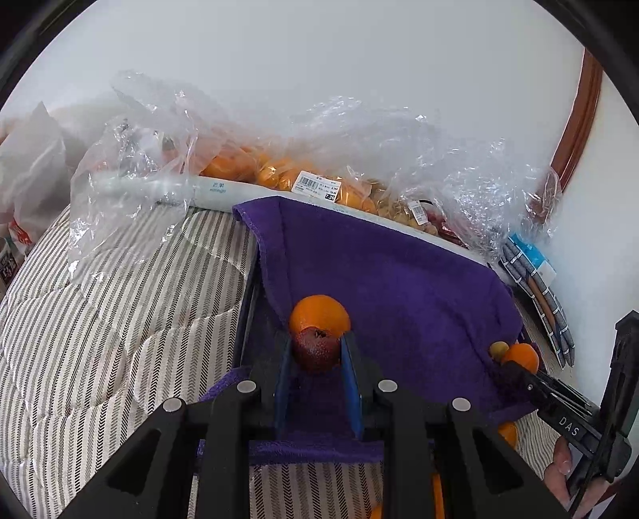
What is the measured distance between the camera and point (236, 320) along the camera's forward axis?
0.165 metres

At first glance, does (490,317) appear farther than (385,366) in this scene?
Yes

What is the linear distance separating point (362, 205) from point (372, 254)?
0.084m

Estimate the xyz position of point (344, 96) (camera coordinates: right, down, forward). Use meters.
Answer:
(0.042, -0.267, 0.291)

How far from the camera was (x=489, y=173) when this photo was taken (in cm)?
29.2

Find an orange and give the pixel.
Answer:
[319, 313]

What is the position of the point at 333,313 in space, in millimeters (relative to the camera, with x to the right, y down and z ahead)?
(11, 24, 151)

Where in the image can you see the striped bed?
(100, 319)

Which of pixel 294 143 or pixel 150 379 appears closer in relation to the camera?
pixel 150 379

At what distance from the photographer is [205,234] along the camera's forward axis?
21.5 centimetres

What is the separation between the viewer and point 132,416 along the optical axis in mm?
93

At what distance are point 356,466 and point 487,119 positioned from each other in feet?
1.739

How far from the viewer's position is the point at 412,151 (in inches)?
13.10

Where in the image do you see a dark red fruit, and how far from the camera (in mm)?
(315, 349), 110 mm

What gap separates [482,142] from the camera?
28.7 centimetres

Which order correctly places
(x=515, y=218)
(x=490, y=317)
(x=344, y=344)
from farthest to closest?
(x=515, y=218)
(x=490, y=317)
(x=344, y=344)

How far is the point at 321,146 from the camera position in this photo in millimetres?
315

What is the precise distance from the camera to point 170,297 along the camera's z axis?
0.517 feet

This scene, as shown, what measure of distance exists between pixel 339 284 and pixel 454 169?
11.95 inches

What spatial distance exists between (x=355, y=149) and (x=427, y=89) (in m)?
0.183
